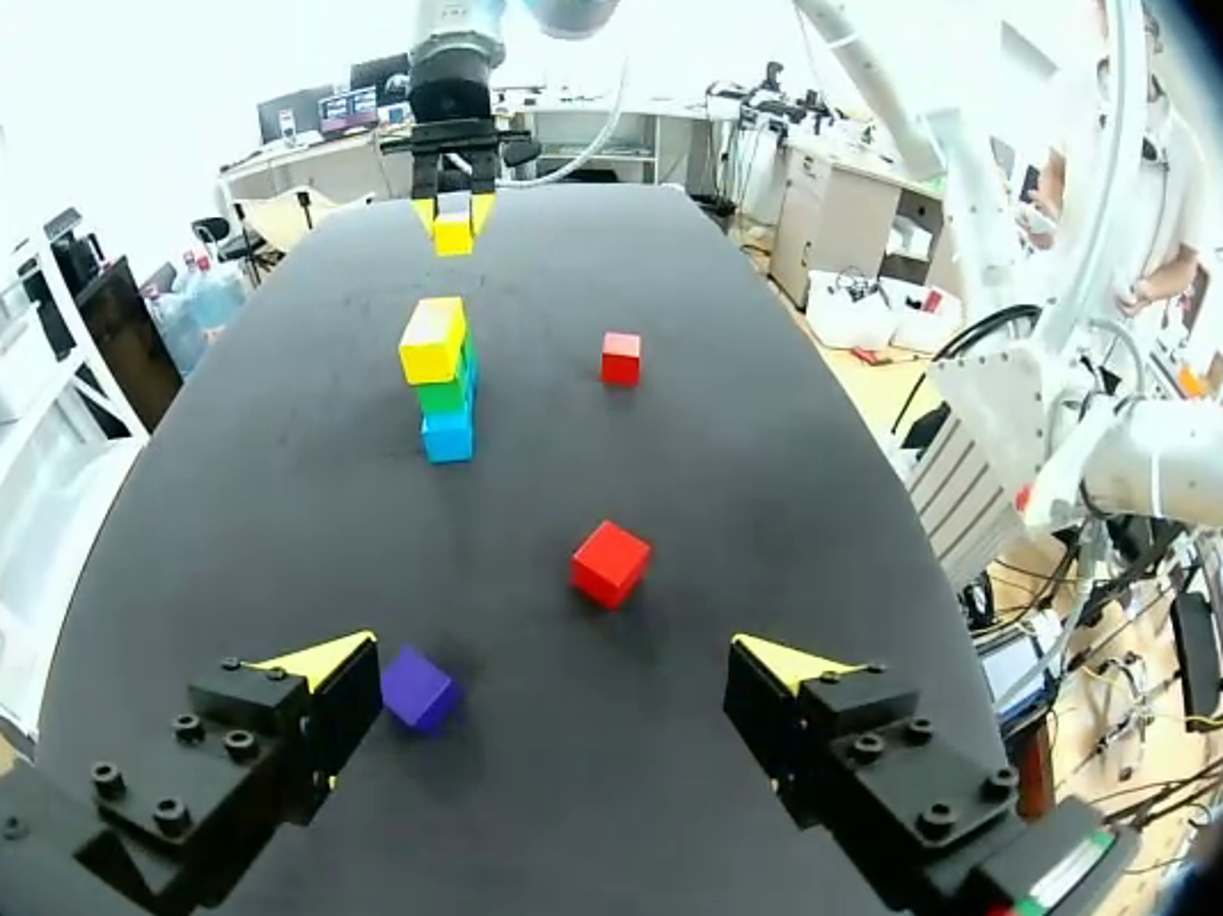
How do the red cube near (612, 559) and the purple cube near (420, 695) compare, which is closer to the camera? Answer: purple cube
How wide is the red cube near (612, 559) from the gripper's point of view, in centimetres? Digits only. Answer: 3.6
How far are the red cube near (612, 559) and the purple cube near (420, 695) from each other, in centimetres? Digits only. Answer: 12.0
